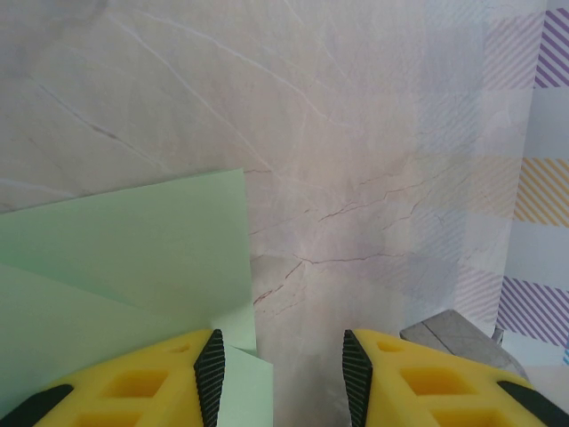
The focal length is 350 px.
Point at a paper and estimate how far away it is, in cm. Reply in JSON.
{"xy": [161, 249], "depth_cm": 8.2}
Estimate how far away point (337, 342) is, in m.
0.152
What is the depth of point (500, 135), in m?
0.311
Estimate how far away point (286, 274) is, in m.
0.118
